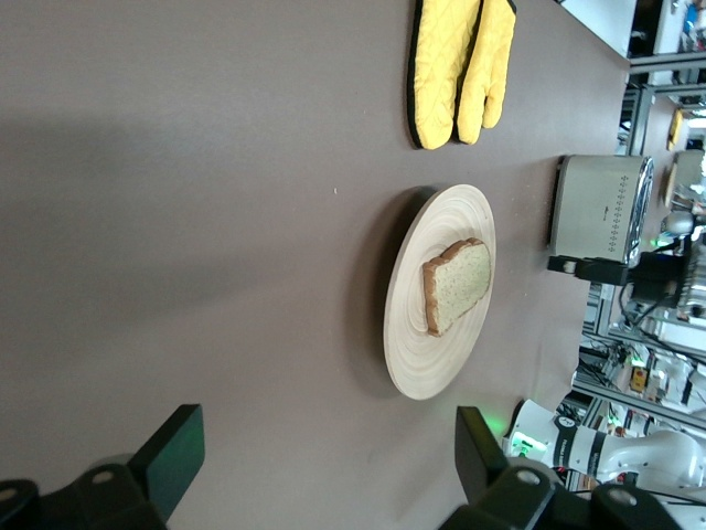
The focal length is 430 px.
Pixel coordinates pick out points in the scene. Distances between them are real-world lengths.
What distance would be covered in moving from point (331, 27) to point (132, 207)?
24.8 centimetres

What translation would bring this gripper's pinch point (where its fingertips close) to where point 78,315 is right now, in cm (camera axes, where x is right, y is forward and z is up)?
(-16.9, 10.9, 3.3)

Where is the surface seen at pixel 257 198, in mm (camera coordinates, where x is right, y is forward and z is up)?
(-85, 366, 61)

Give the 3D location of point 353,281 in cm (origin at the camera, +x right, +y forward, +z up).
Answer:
(-0.3, 48.9, -1.3)

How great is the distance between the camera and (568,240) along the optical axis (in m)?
1.032

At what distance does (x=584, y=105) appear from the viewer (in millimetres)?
1101

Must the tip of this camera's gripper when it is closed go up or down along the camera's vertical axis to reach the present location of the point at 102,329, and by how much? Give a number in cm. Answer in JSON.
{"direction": "up", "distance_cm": 2.2}

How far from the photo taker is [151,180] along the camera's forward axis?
294 millimetres

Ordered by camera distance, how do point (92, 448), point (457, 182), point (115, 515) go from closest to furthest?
1. point (115, 515)
2. point (92, 448)
3. point (457, 182)

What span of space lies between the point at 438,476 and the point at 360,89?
689 mm

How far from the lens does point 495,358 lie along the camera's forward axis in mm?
920

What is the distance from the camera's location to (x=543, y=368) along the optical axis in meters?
1.277

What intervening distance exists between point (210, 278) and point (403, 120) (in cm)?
30.1

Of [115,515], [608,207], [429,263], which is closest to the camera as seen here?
[115,515]

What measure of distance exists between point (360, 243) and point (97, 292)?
27.4 centimetres

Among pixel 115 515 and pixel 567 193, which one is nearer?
pixel 115 515

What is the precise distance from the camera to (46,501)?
0.102 m

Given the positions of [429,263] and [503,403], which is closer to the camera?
[429,263]

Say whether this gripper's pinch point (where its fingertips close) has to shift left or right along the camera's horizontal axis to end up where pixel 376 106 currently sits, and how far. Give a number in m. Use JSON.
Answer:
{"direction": "right", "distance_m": 0.032}

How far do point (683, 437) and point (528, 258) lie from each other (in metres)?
0.547

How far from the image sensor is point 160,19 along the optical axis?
0.279 m

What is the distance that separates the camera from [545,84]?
33.76 inches

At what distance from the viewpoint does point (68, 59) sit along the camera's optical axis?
245mm

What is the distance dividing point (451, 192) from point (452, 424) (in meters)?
0.472

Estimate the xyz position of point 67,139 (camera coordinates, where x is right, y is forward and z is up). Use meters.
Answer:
(-0.172, 0.252, 0.077)

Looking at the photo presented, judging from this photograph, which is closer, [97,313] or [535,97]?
[97,313]

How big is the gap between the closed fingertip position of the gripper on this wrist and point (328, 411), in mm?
349
